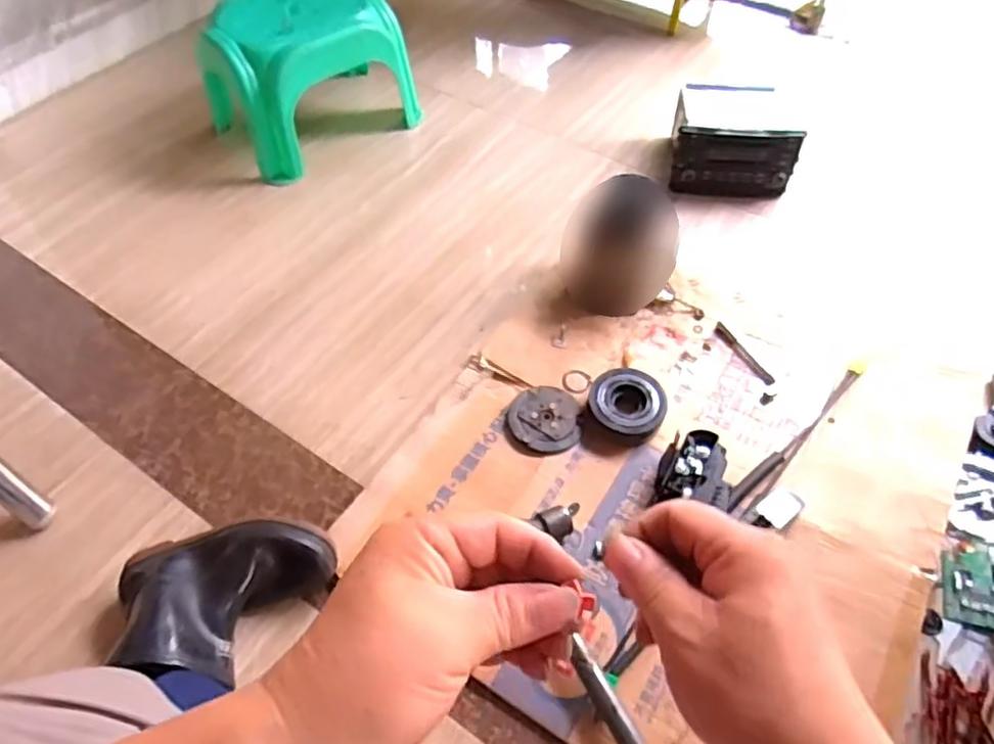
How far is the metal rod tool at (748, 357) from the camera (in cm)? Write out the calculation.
Edges: (715, 325), (772, 384)
True size parallel to the image plane ≈ 12.1 cm
Size in the image = √((772 - 715)² + (384 - 325)²) = 82 px
Focal length ≈ 670 px
Distance from the camera = focal length × true size / size in the image = 670 × 12.1 / 82 = 98.9 cm
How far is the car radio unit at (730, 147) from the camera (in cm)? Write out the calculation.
Edges: (671, 133), (807, 133)
True size parallel to the image plane ≈ 24.6 cm
Size in the image = 807 - 671 = 136 px
Distance from the camera = focal length × true size / size in the image = 670 × 24.6 / 136 = 121.2 cm
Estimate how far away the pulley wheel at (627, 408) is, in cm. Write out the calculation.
Edges: (586, 403), (667, 403)
True size parallel to the image plane ≈ 11.0 cm
Size in the image = 667 - 586 = 81 px
Distance from the camera = focal length × true size / size in the image = 670 × 11.0 / 81 = 91.0 cm
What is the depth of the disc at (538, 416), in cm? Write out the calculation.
Edges: (504, 420), (578, 420)
True size parallel to the image plane ≈ 10.1 cm
Size in the image = 578 - 504 = 74 px
Distance from the camera = focal length × true size / size in the image = 670 × 10.1 / 74 = 91.4 cm
